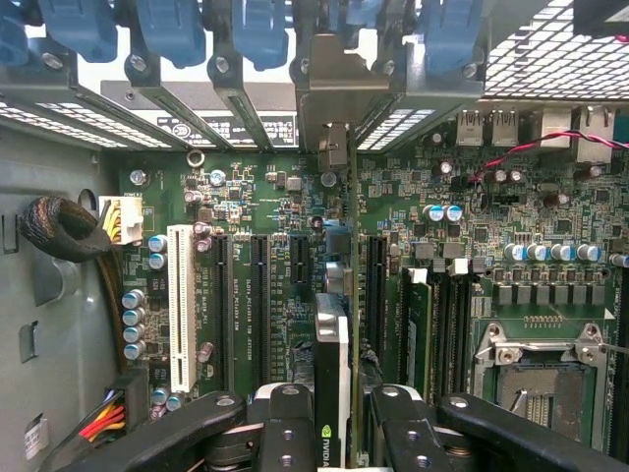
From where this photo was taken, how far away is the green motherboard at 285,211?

Approx. 206 mm.

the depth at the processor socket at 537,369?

Approx. 215 mm.

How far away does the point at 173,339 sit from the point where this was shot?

Approx. 199 mm.

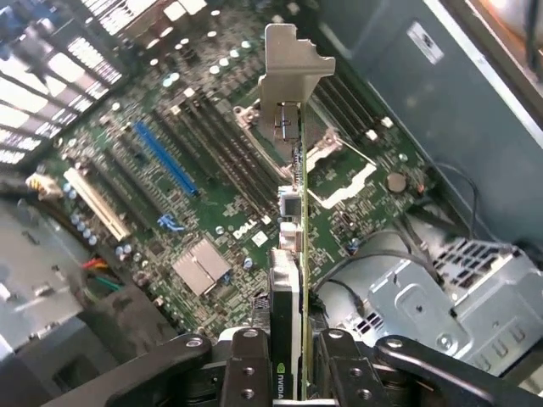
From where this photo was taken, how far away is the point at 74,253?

Approx. 317 mm.

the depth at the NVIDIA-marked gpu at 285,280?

Approx. 132 mm.

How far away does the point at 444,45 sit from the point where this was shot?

Approx. 222 mm.

